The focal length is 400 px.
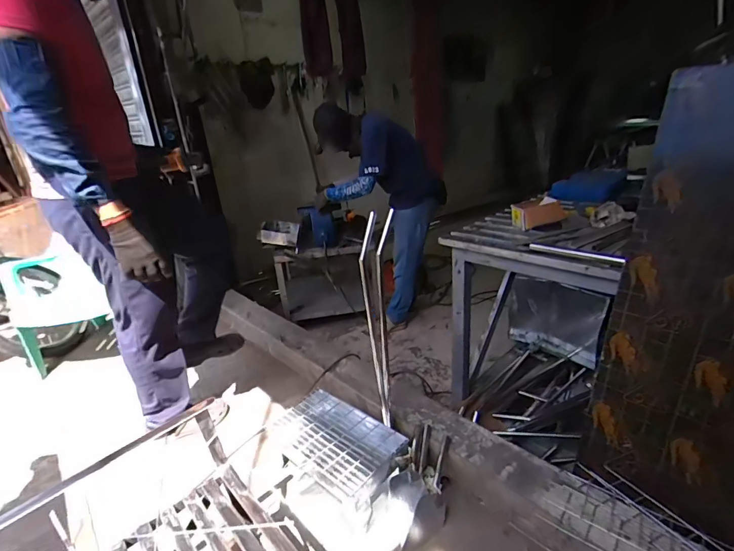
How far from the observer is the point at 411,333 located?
2.394m

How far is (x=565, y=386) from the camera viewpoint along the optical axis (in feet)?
5.693

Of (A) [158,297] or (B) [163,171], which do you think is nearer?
(A) [158,297]

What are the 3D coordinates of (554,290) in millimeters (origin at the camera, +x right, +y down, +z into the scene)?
(819, 65, 1740)

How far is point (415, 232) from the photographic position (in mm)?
2367

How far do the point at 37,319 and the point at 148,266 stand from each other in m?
1.654

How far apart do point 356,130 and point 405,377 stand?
4.308 feet

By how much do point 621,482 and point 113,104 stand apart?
1.675 metres

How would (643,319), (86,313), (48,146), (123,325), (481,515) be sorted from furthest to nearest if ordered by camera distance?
(86,313), (123,325), (481,515), (643,319), (48,146)

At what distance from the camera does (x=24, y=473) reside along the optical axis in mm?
1392

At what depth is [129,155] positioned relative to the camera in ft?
3.782

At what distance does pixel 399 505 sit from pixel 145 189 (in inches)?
50.24

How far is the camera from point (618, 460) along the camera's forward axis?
1.039m

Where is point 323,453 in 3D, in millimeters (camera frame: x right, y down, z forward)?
(-125, 510, 1142)

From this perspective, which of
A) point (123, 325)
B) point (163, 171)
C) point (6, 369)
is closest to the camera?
point (123, 325)

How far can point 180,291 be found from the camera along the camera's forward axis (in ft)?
4.723

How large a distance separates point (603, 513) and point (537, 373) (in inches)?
34.92

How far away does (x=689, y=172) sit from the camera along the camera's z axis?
2.886 ft

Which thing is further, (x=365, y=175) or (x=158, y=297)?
(x=365, y=175)

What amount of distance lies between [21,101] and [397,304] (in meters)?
2.013

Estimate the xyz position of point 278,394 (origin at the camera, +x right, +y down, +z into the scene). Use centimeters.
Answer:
(-40.3, 54.1, 181.8)

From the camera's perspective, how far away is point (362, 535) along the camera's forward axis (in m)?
1.072

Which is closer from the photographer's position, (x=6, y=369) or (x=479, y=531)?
(x=479, y=531)
